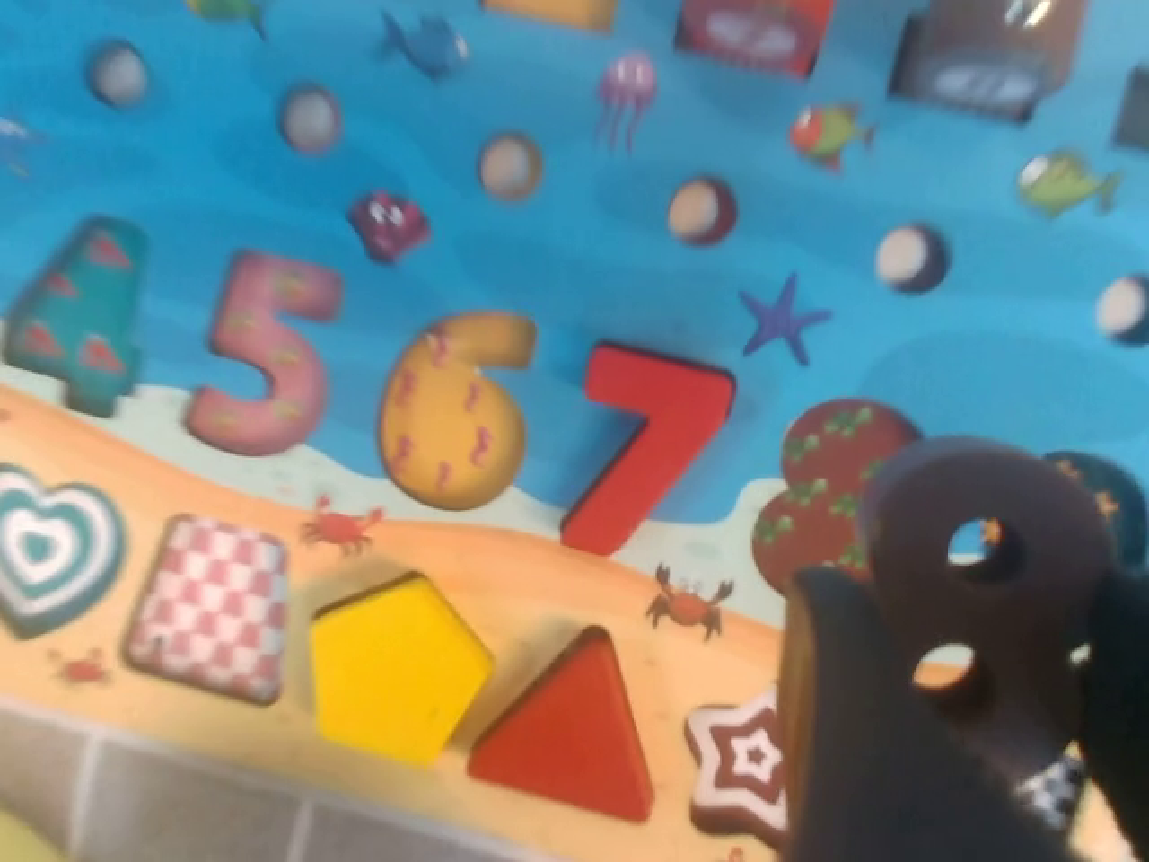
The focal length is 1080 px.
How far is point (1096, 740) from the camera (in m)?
0.11
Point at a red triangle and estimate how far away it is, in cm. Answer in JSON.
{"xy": [564, 744], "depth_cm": 21.2}
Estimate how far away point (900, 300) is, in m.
0.20
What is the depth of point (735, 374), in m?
0.20
